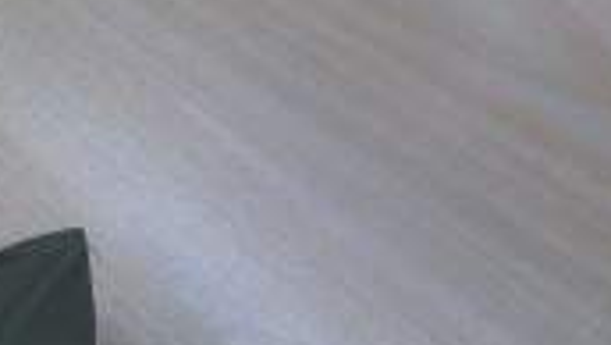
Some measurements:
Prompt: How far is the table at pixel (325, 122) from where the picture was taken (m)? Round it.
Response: 0.12

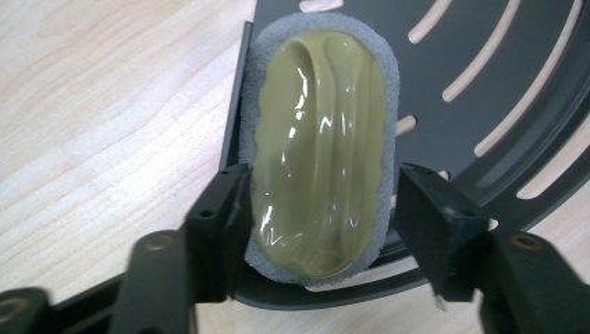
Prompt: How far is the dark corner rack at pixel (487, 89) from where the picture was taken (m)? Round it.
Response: 0.18

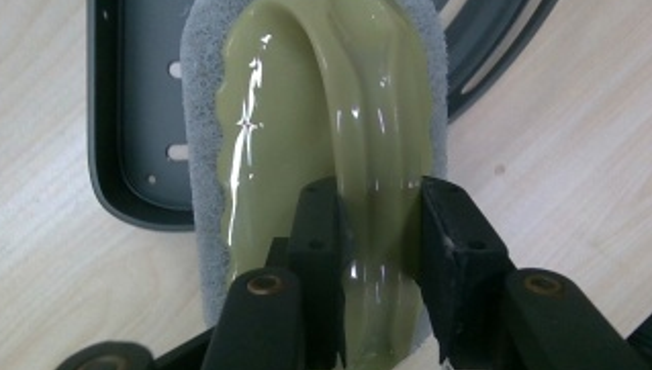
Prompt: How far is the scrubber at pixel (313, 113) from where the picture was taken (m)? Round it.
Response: 0.11

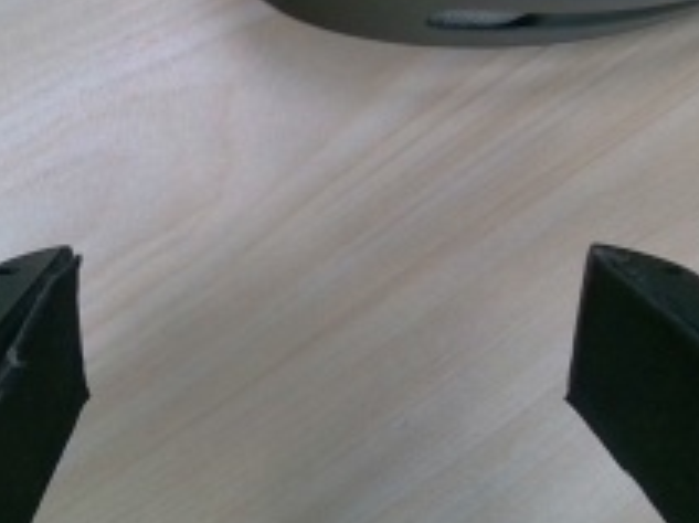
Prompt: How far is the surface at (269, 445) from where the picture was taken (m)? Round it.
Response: 0.17

